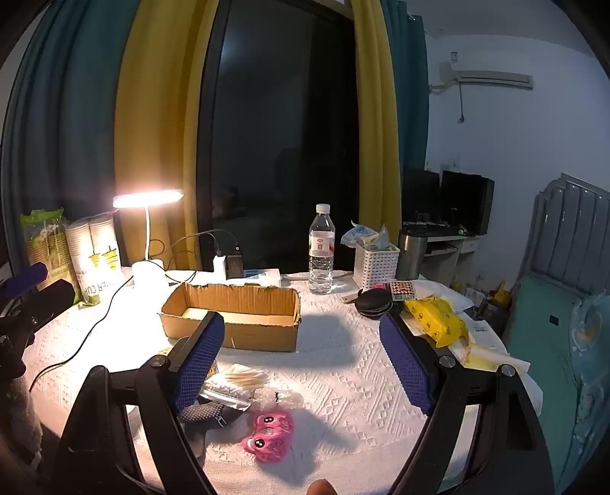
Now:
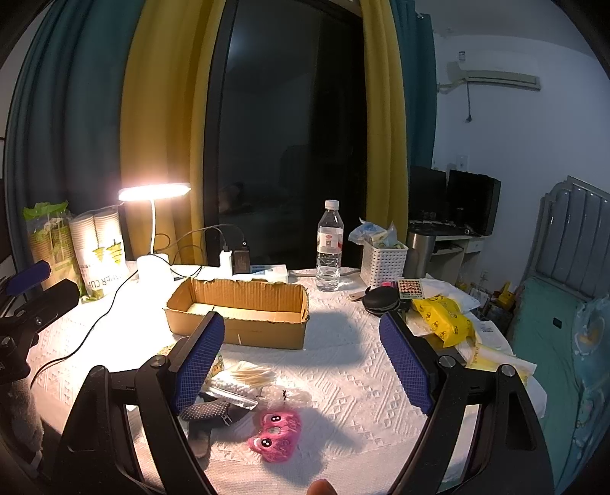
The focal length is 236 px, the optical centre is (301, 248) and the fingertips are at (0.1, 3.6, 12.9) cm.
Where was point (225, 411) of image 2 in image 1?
[219, 413]
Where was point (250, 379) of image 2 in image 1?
[243, 381]
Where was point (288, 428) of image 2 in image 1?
[281, 429]
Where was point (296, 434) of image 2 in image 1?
[289, 435]
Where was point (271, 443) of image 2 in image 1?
[264, 443]
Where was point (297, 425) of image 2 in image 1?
[289, 426]
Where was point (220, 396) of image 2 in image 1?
[214, 399]
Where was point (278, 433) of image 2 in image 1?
[271, 434]
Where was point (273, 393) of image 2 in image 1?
[266, 395]
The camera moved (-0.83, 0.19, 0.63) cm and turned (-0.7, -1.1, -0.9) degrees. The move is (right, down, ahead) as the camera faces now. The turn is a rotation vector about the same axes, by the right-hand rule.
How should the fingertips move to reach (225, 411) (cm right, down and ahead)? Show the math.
Same point in image 1: (219, 413)
Lens distortion: too large to triangulate
Depth by eye ≈ 23.1 cm
Right of the camera ≈ -9.4 cm
Down from the camera ≈ 20.3 cm
From the fingertips = (right, down, depth) − fingertips = (-9.4, 20.3, 23.1) − (0.1, 3.6, 12.9) = (-9.5, 16.7, 10.2) cm
Is that point where the fingertips would close? no
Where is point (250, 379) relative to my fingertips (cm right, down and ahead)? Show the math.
Same point in image 1: (243, 381)
Lens distortion: too large to triangulate
Depth by eye ≈ 27.6 cm
Right of the camera ≈ -6.8 cm
Down from the camera ≈ 17.5 cm
From the fingertips = (right, down, depth) − fingertips = (-6.8, 17.5, 27.6) − (0.1, 3.6, 12.9) = (-6.9, 13.9, 14.7) cm
Is that point where the fingertips would close? no
